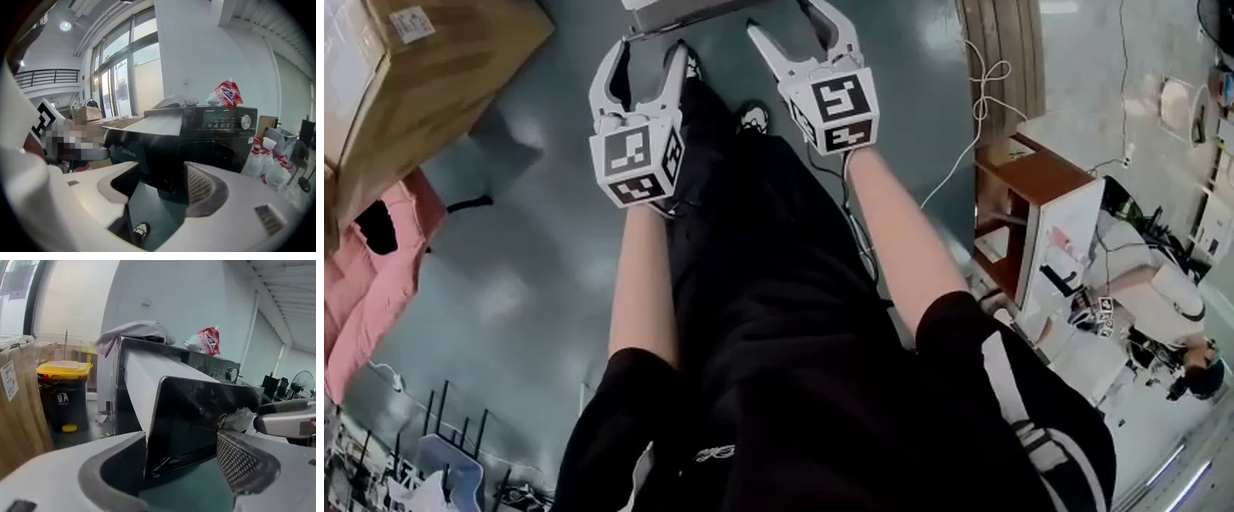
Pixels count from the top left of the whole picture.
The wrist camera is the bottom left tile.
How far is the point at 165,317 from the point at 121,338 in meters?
1.019

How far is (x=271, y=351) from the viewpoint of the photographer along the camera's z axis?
246.9 centimetres

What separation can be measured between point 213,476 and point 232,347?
185.2 cm

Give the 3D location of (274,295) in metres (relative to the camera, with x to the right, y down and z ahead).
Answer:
(2.494, -2.013, 1.244)

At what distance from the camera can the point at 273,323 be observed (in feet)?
6.434

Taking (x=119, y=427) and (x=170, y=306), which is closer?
(x=119, y=427)

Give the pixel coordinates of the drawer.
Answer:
[188,418]

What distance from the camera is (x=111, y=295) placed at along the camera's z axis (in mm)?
835

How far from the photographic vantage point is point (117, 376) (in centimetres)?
30.9

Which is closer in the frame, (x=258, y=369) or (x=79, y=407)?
(x=79, y=407)

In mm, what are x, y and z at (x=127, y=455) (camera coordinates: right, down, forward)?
(-26, 57, 87)

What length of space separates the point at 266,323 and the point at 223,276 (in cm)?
210.2

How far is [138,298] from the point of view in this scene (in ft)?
3.046

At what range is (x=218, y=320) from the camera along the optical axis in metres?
1.304

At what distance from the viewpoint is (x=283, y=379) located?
9.786ft

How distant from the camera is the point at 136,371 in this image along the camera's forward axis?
0.665 ft

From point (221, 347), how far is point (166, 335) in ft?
4.702

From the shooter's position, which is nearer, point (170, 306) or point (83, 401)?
point (83, 401)
